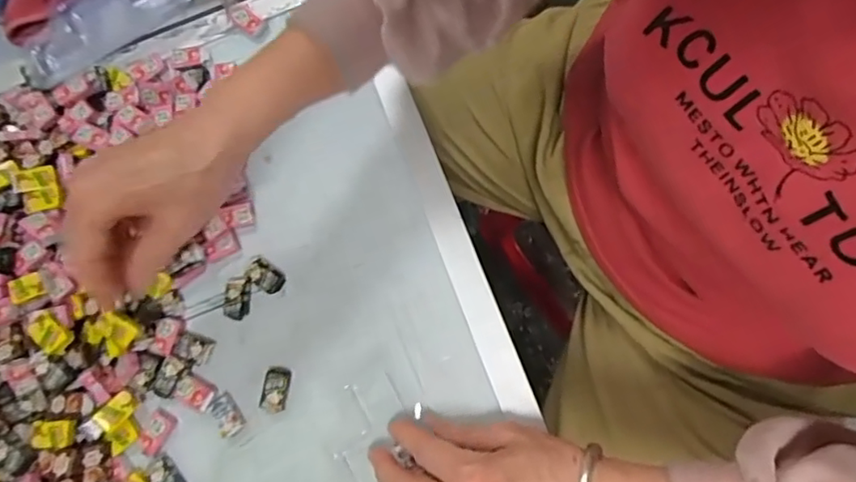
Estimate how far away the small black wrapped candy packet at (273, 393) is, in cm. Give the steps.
Endpoints: (281, 366), (271, 414)
True size ≈ 3.4 cm
Apparent size = √((281 - 271)² + (414 - 366)²) = 49 px
Focal length ≈ 560 px
Distance = focal length · true size / apparent size = 560 · 3.4 / 49 = 38.9 cm
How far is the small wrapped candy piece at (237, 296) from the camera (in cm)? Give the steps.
Endpoints: (239, 277), (236, 321)
True size ≈ 3.2 cm
Apparent size = √((239 - 236)² + (321 - 277)²) = 44 px
Distance = focal length · true size / apparent size = 560 · 3.2 / 44 = 40.7 cm
